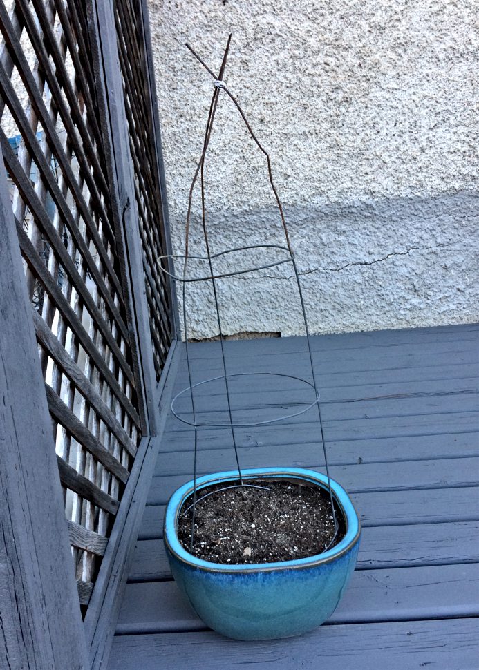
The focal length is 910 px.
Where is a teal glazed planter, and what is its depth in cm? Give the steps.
Position in the image: (265, 582)
Edge pixels: (175, 578), (354, 564)
Apparent span = sqrt((354 - 175)**2 + (578 - 564)**2) = 180 px
True span ~ 32.1 cm
Depth = focal length * true span / apparent span = 910 * 32.1 / 180 = 162.3 cm
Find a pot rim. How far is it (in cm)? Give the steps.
Position in the image: (260, 567)
Edge pixels: (164, 524), (358, 517)
Apparent span = sqrt((358 - 164)**2 + (524 - 517)**2) = 194 px
True span ~ 36.6 cm
Depth = focal length * true span / apparent span = 910 * 36.6 / 194 = 171.7 cm
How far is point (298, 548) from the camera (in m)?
1.697
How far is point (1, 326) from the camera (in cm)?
129.4
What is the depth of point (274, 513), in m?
1.798
